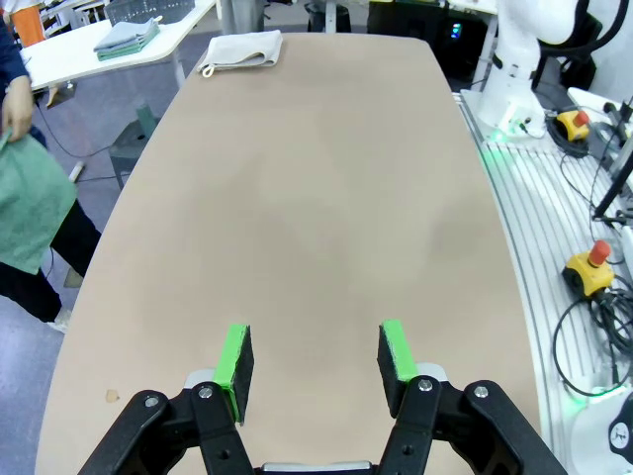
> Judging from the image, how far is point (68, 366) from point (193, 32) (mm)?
3711 millimetres
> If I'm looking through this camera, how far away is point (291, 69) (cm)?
74.1 centimetres
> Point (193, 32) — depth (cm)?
309.6 centimetres
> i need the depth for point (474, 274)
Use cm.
43.5 centimetres
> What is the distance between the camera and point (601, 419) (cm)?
37.7 centimetres
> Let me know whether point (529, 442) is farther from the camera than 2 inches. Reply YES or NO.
YES
